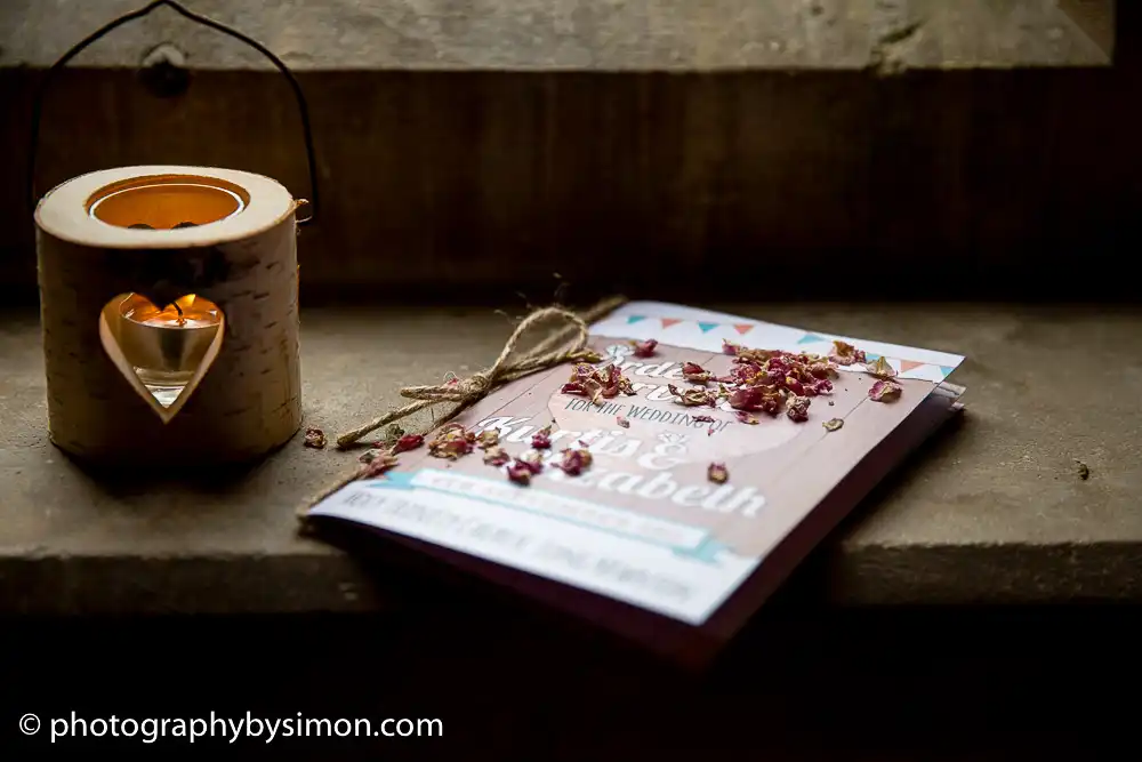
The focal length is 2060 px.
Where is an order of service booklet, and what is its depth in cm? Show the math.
Pixel: (664, 466)
Endpoints: (316, 516), (960, 393)
Apparent size = √((960 − 316)² + (516 − 393)²) = 656 px
Actual size ≈ 22.1 cm
Depth = focal length × actual size / apparent size = 2060 × 22.1 / 656 = 69.4 cm
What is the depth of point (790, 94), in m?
0.849
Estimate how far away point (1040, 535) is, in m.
0.684
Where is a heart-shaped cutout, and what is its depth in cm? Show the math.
Pixel: (162, 346)
Endpoints: (102, 311), (206, 373)
Apparent size = √((206 − 102)² + (373 − 311)²) = 121 px
Actual size ≈ 4.3 cm
Depth = focal length × actual size / apparent size = 2060 × 4.3 / 121 = 73.2 cm
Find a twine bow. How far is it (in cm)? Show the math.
Pixel: (501, 366)
Endpoints: (337, 446), (625, 299)
Apparent size = √((625 − 337)² + (446 − 299)²) = 323 px
Actual size ≈ 12.1 cm
Depth = focal length × actual size / apparent size = 2060 × 12.1 / 323 = 77.2 cm
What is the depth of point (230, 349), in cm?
68.5
